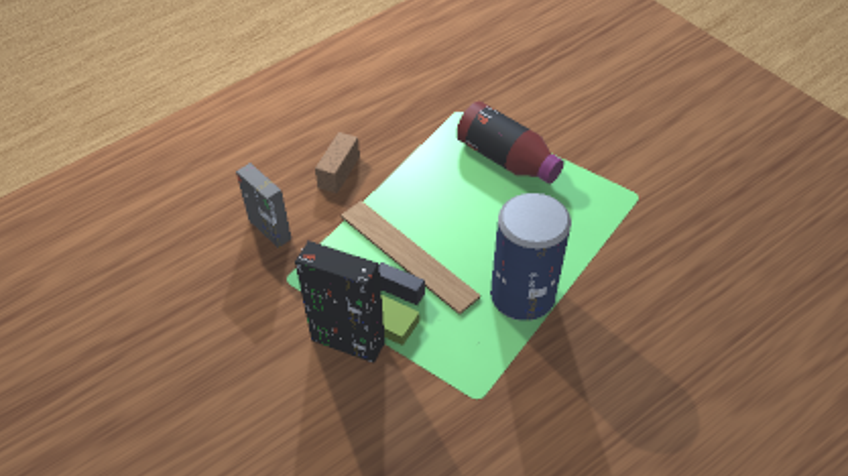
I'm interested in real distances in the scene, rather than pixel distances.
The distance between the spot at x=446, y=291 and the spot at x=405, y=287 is 46mm.
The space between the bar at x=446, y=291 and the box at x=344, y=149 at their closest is 31mm.
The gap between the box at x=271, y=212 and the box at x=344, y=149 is 69mm.
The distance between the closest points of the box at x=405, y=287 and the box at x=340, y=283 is 54mm.
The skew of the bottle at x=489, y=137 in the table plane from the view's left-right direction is 42°.
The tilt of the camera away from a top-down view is 40°.
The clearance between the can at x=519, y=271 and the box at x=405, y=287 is 67mm.
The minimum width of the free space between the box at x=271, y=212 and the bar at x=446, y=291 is 61mm.
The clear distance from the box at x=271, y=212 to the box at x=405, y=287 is 113mm.
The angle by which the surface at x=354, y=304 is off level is 90°.
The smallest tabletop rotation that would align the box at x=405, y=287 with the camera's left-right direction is 28°.
